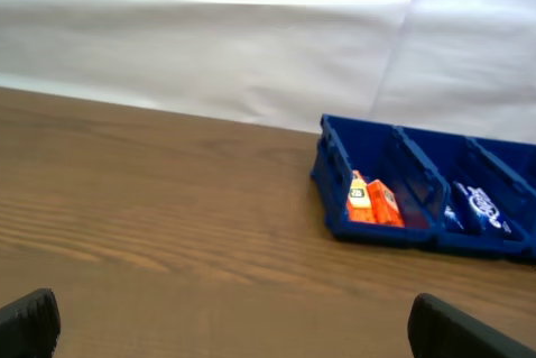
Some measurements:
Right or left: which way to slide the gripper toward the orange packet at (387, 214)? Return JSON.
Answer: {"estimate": "right"}
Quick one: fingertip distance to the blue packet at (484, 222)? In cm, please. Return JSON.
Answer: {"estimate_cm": 37.9}
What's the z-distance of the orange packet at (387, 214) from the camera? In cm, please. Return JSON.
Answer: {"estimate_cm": 38.6}
